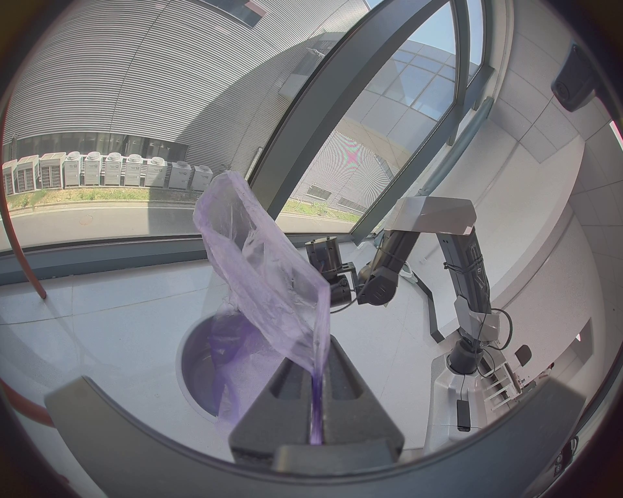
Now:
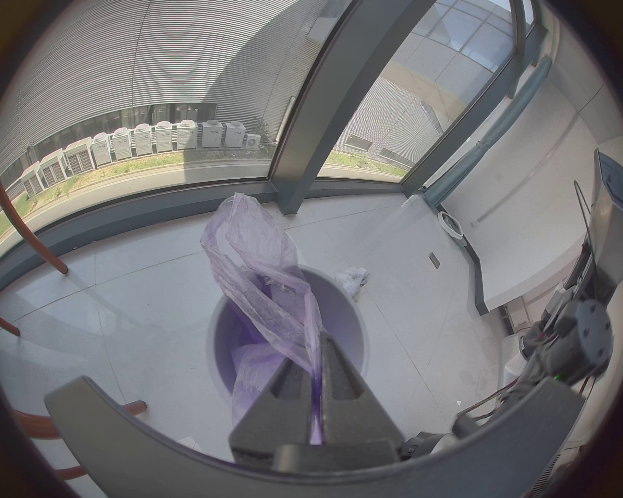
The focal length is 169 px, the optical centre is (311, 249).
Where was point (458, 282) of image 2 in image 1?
[410, 316]
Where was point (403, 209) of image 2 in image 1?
[354, 256]
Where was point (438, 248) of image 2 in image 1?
hidden
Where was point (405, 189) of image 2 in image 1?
[355, 238]
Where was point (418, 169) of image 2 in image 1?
[368, 217]
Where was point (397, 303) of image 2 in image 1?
[345, 341]
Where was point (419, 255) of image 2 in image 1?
hidden
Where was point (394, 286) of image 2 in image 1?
[341, 326]
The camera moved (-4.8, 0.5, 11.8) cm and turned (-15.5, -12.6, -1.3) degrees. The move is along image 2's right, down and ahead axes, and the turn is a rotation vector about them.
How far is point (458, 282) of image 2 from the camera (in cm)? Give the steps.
In image 1: (410, 316)
Lens distortion: too large to triangulate
Depth ~ 114.4 cm
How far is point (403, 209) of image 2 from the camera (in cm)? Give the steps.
In image 1: (354, 256)
Lens distortion: too large to triangulate
Depth ~ 131.8 cm
